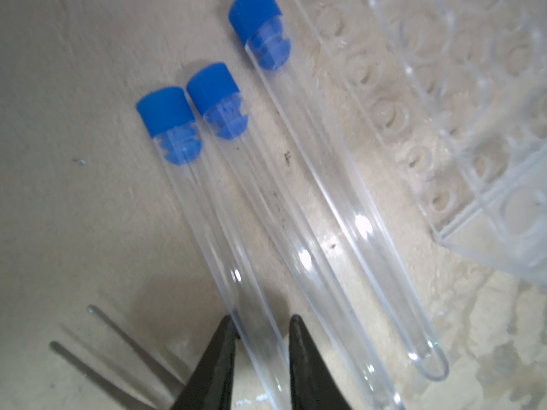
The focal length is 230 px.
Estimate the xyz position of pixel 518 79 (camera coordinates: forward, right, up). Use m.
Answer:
(0.100, 0.103, 0.050)

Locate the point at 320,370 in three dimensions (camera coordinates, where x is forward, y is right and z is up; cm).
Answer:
(6.7, 1.3, -4.4)

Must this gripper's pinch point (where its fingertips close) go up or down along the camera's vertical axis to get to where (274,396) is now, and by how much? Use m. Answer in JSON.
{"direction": "down", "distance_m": 0.033}

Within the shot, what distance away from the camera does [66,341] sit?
89mm

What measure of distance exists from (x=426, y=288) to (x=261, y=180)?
0.295 feet

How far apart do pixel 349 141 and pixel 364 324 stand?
77mm

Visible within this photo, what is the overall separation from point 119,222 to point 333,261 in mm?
87

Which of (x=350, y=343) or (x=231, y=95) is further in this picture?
(x=350, y=343)

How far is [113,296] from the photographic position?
8.9cm

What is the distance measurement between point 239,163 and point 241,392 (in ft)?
0.311

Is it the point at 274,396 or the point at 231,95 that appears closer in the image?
the point at 231,95

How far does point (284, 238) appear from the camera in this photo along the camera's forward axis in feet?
0.314

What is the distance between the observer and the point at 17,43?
0.233 ft

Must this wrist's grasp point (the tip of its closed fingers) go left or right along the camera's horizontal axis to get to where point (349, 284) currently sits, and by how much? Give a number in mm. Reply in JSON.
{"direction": "right", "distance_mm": 38}

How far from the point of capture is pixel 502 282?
11.6 centimetres

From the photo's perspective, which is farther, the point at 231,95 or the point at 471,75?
the point at 471,75

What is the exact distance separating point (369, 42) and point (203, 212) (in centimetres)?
8.9

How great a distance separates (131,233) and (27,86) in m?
0.058

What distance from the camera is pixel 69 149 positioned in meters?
0.078

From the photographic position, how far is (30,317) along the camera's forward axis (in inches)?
3.37

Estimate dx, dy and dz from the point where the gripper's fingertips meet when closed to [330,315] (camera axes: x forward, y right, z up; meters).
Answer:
(0.009, 0.030, 0.002)

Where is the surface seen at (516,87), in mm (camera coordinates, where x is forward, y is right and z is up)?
(100, 102, 47)

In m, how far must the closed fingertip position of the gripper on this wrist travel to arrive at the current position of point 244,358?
0.018

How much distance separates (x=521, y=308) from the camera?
0.394ft

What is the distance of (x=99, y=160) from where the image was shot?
0.081 meters
